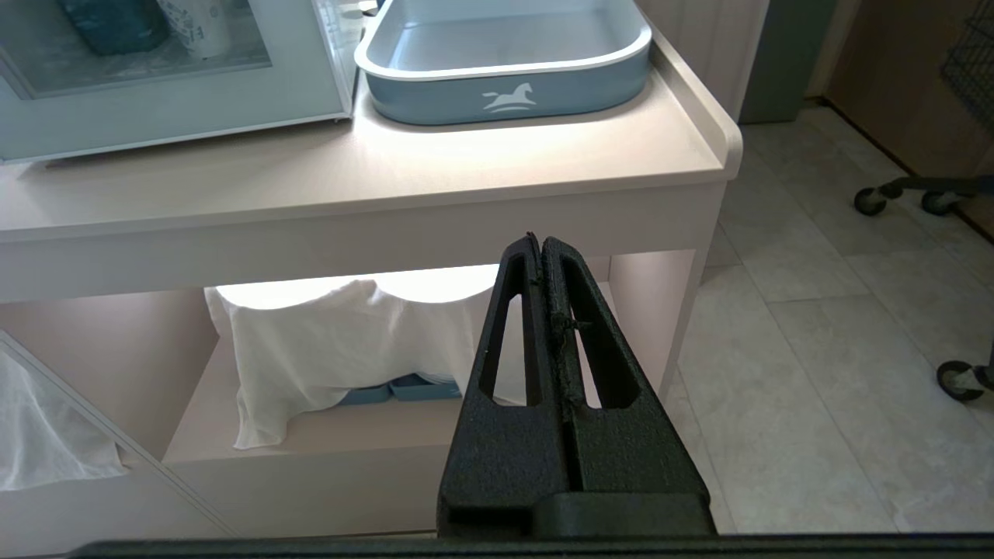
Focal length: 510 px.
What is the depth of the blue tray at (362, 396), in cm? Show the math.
True size ≈ 8.3 cm
Opposite edges: (342, 400), (390, 392)
Size in the image = √((390 - 342)² + (400 - 392)²) = 49 px
Distance from the camera = focal length · true size / size in the image = 510 · 8.3 / 49 = 86.4 cm
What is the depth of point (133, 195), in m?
0.512
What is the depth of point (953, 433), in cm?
118.5
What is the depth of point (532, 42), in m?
0.720
